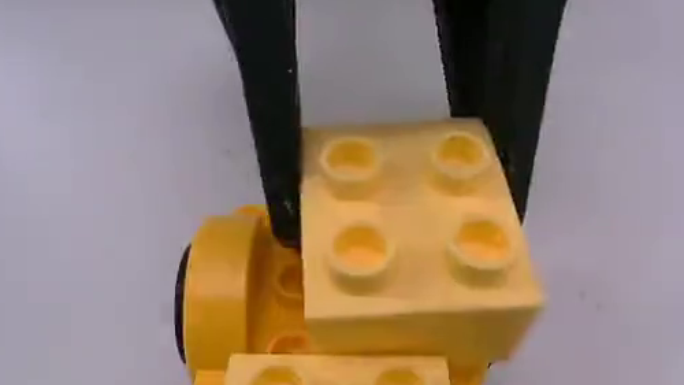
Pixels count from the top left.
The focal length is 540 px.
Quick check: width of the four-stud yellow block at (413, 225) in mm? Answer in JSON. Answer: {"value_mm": 33}
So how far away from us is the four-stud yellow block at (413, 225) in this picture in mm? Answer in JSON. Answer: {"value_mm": 82}
